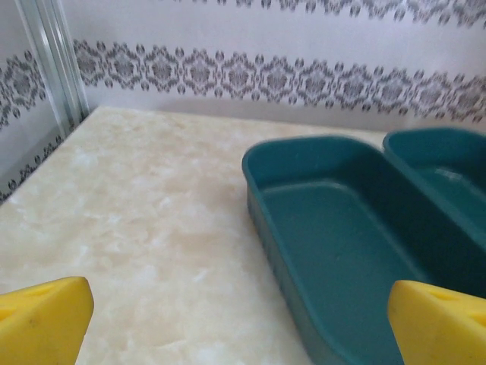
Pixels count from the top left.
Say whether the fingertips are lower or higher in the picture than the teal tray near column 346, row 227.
Lower.

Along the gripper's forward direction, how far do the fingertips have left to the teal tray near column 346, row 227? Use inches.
~8.0 in.

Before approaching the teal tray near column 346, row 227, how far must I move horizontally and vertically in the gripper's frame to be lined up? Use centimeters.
11.6 cm to the right, then 11.2 cm down.

